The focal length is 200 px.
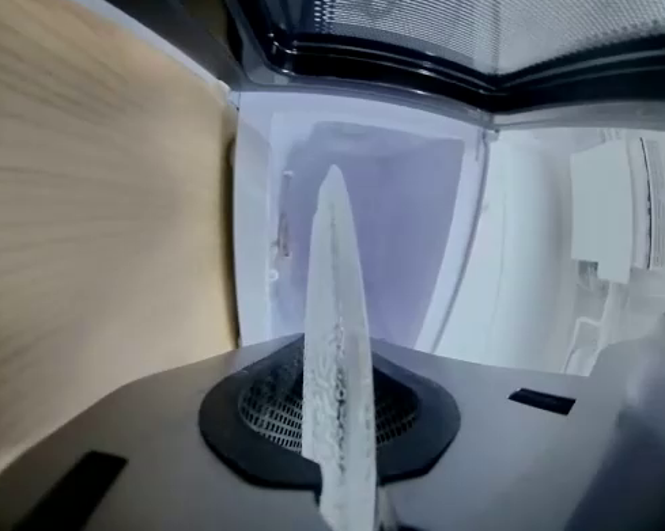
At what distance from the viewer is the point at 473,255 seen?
1200 millimetres

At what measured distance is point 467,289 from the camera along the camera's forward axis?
1228 mm

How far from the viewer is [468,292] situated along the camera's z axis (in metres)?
1.233

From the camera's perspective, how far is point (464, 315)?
1.256 meters

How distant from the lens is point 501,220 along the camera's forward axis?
119.4 cm

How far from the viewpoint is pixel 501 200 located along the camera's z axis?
3.845ft
